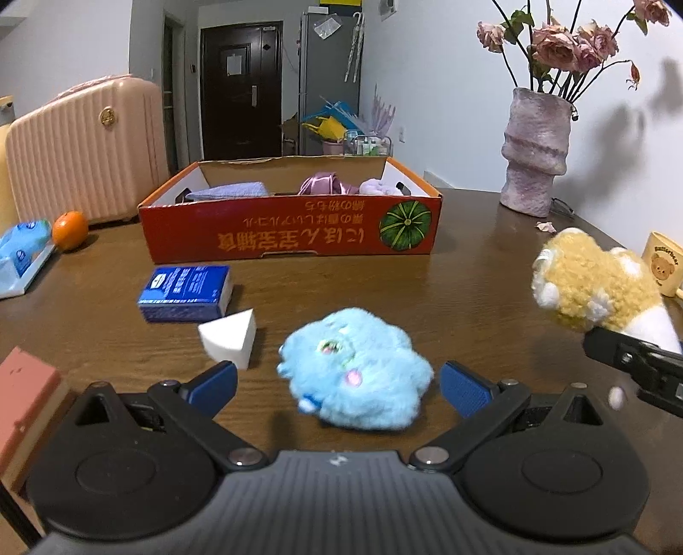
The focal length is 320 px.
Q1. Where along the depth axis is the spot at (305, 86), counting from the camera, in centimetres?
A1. The depth is 247.3 centimetres.

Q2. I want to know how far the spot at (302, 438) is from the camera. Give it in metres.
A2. Roughly 0.167 metres.

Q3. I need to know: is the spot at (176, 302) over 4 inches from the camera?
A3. Yes

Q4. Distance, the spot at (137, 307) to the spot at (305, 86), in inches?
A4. approx 112.8 inches

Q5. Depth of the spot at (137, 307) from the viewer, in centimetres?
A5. The camera is 25.7 centimetres from the spot at (137, 307).

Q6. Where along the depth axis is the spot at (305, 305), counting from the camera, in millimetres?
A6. Its depth is about 272 millimetres.

